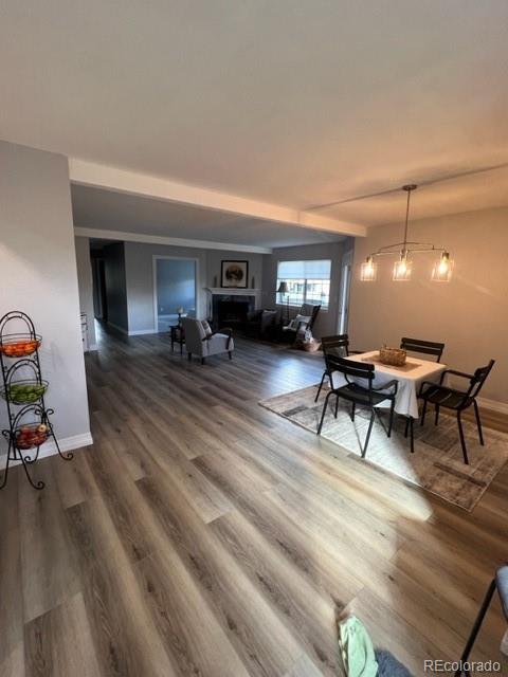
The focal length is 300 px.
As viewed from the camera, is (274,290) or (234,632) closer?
(234,632)

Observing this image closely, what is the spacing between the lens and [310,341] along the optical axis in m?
6.70

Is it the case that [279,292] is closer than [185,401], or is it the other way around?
[185,401]

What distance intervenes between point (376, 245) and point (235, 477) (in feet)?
13.6

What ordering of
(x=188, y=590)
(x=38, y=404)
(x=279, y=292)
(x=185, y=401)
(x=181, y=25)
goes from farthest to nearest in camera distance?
(x=279, y=292), (x=185, y=401), (x=38, y=404), (x=188, y=590), (x=181, y=25)

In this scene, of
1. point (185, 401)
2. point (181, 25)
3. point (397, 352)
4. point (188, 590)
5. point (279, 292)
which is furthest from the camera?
point (279, 292)

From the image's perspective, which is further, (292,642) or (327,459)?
(327,459)

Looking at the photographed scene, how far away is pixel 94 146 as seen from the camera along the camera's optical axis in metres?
2.14

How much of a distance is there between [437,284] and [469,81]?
3.24m

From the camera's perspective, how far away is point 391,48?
1186mm

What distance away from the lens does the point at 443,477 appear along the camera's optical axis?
7.64ft

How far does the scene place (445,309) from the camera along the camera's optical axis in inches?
162

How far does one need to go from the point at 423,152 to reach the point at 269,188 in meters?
1.40

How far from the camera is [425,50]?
1188mm

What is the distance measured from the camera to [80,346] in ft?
8.23

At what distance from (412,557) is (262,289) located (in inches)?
324

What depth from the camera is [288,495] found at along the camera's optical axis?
2.12 metres

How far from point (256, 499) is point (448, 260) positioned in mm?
2411

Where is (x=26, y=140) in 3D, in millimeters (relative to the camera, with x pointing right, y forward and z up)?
(-1558, 2041, 1362)

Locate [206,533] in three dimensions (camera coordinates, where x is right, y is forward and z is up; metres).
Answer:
(-0.28, 1.78, -1.17)

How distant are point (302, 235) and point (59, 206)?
461 cm

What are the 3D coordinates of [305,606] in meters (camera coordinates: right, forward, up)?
(0.24, 1.40, -1.26)

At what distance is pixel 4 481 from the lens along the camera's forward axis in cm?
220
